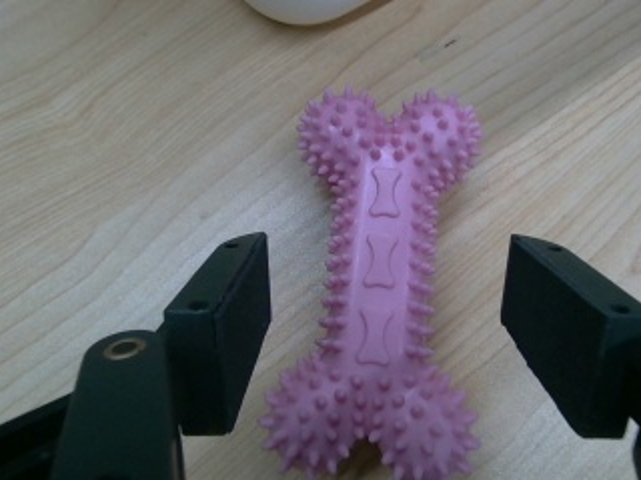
[request] Camera distance of the pink spiky bone toy @ x=379, y=291?
[reply] 4.6 inches.
[request] Is pixel x=251, y=75 nearer than 9.9 inches to the camera or not? True or false?
[reply] True.
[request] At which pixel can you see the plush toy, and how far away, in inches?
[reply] Plush toy not found.
